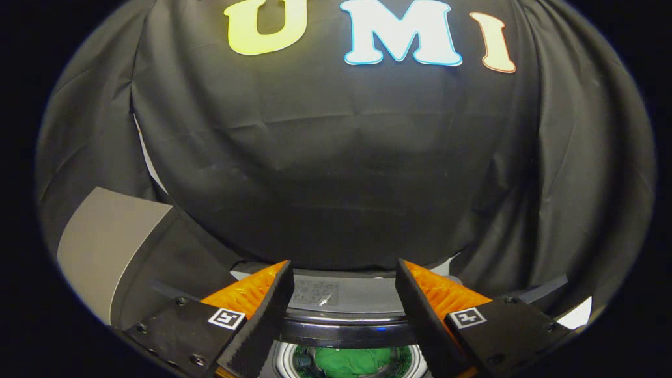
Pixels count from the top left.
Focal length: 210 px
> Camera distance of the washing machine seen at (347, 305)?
About 28.2 centimeters.
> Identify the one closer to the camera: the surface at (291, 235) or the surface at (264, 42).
The surface at (264, 42) is nearer.
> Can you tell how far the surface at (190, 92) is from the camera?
56.6 centimeters or so.
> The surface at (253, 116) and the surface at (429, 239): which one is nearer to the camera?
Closer: the surface at (253, 116)
